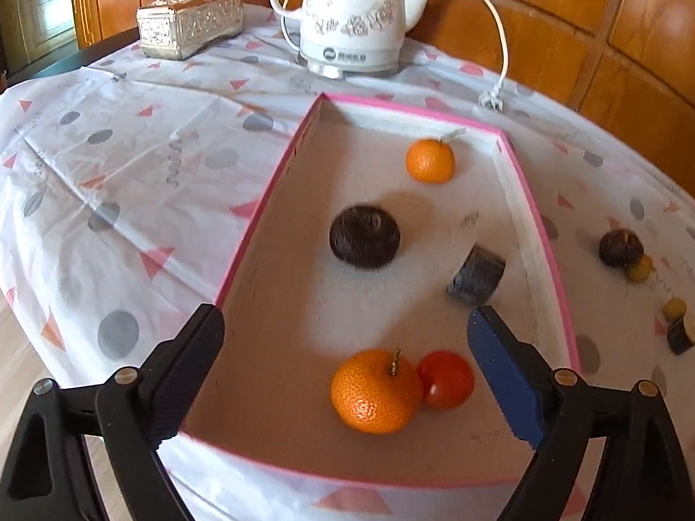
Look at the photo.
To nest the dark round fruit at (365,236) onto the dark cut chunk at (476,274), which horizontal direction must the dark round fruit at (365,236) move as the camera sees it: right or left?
right

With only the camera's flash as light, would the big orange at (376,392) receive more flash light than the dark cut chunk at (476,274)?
yes

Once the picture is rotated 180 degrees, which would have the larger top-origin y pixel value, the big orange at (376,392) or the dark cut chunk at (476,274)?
the dark cut chunk

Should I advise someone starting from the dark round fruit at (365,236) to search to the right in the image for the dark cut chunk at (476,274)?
yes

